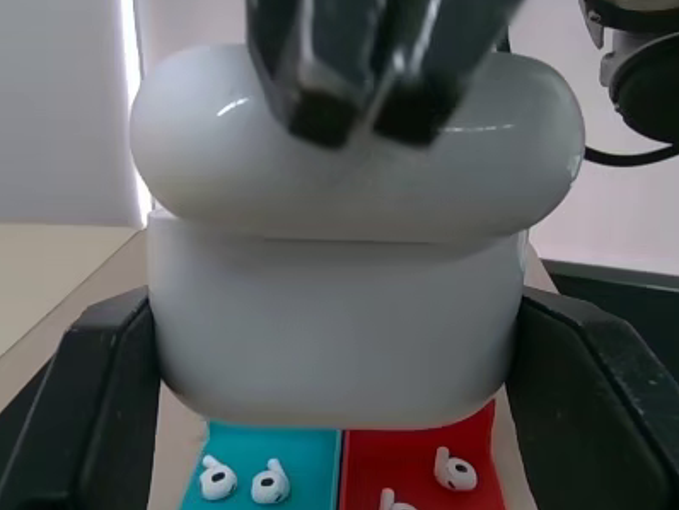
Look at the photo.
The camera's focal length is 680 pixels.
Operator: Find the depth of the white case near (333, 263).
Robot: Approx. 84 millimeters.
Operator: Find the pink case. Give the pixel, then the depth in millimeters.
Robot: Pink case not visible.
